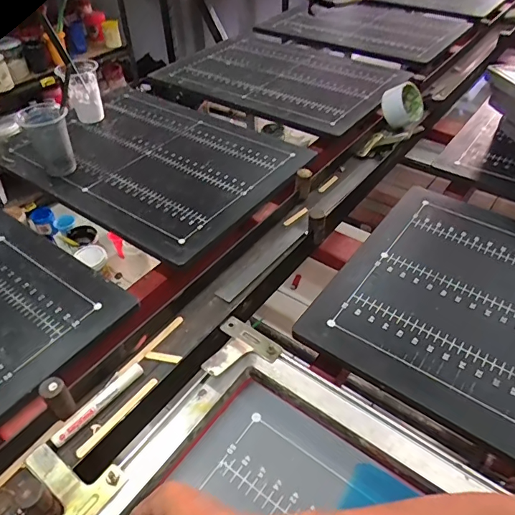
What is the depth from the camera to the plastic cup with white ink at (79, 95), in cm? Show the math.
Edges: (73, 60), (95, 123)
Actual size parallel to the image plane: about 15.3 cm
Size in the image = sqrt((95 - 73)^2 + (123 - 60)^2) = 67 px
Focal length: about 450 px
Distance = focal length * actual size / size in the image = 450 * 15.3 / 67 = 102.8 cm
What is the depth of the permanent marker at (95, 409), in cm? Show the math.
Edges: (53, 444), (140, 365)
Actual size parallel to the image plane: about 13.2 cm
Size in the image = sqrt((140 - 53)^2 + (444 - 365)^2) = 118 px
Distance = focal length * actual size / size in the image = 450 * 13.2 / 118 = 50.3 cm
